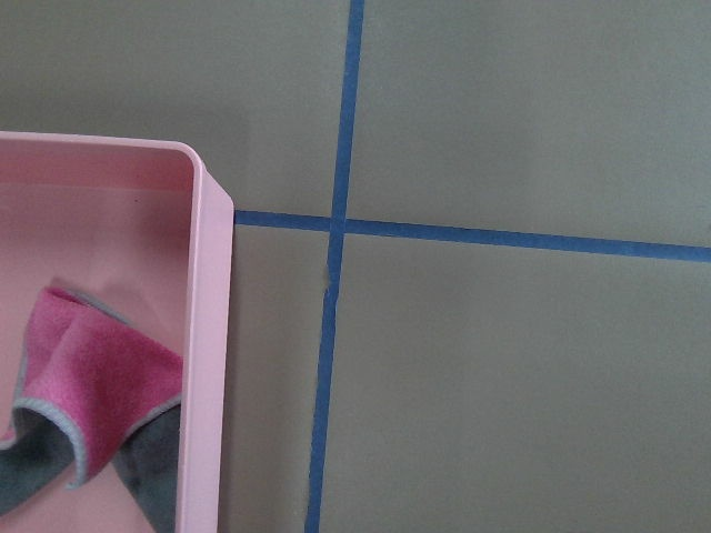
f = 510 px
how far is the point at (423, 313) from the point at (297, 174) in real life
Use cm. 13.3 centimetres
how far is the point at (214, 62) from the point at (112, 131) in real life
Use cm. 8.8 centimetres
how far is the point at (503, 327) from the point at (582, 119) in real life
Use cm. 15.7 centimetres
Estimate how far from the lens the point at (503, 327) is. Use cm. 36.1 centimetres
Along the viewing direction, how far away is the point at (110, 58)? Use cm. 36.6 centimetres
